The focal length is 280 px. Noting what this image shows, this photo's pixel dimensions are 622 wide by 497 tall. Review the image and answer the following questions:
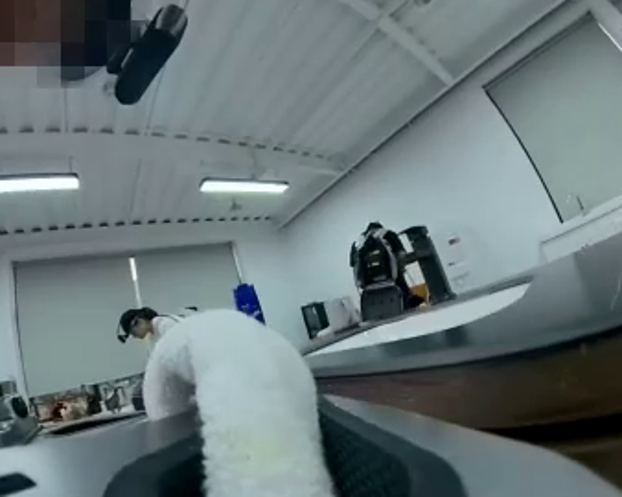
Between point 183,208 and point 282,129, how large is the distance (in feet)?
6.57

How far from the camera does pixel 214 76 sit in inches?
83.90

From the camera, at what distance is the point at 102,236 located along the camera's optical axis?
3560 mm

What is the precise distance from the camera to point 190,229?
14.744 feet

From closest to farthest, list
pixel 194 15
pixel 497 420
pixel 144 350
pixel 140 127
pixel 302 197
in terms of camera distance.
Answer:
pixel 497 420, pixel 194 15, pixel 140 127, pixel 144 350, pixel 302 197

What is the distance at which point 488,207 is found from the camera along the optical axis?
9.678 feet

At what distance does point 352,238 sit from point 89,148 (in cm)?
363.3

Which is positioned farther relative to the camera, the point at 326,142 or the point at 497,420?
the point at 326,142

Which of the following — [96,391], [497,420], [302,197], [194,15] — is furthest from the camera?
[302,197]

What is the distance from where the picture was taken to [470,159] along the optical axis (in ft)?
9.97

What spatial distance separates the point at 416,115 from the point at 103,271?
502.3 centimetres

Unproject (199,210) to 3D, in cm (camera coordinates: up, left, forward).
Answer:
(62.1, 179.3, 428.4)

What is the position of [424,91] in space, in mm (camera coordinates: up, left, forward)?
(1933, -1409, 3099)

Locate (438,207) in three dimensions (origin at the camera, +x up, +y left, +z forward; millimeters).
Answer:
(524, -1609, 3366)

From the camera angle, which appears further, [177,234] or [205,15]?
[177,234]

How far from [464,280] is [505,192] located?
3.596 ft

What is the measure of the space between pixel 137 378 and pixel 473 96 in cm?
582.4

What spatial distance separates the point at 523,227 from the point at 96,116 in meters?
4.38

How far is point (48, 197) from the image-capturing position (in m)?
2.49

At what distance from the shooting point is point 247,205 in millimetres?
4701

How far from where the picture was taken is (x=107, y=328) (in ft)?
11.15

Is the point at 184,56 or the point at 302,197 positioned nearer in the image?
the point at 184,56

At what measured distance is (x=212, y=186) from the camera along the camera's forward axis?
9.965 ft
